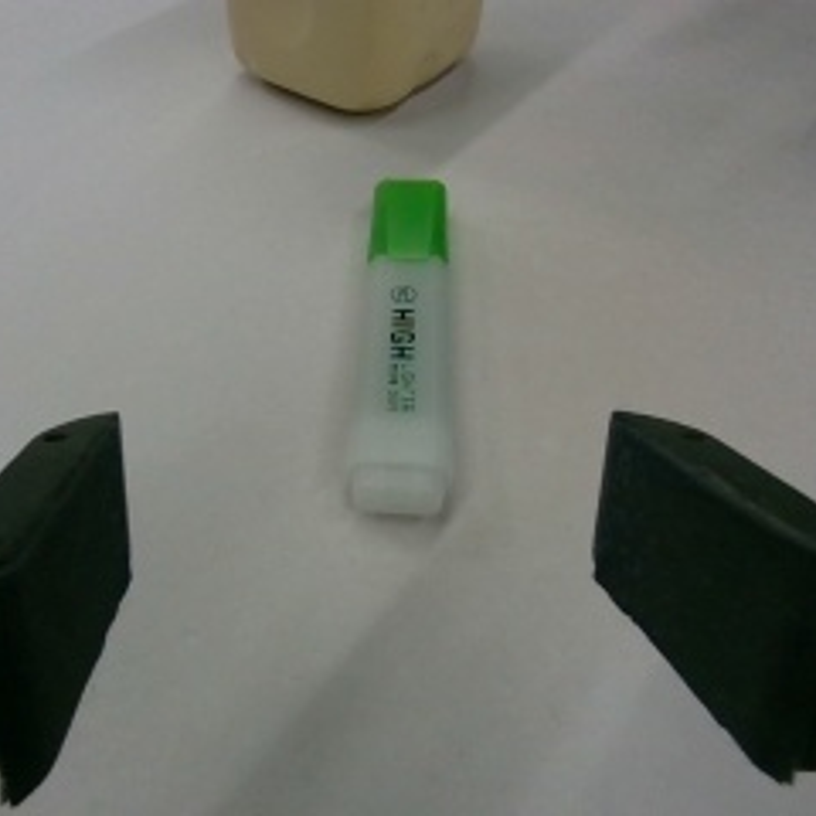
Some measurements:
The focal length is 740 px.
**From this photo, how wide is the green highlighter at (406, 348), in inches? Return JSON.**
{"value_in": 0.9}

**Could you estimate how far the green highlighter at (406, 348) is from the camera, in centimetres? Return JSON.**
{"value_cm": 20.3}

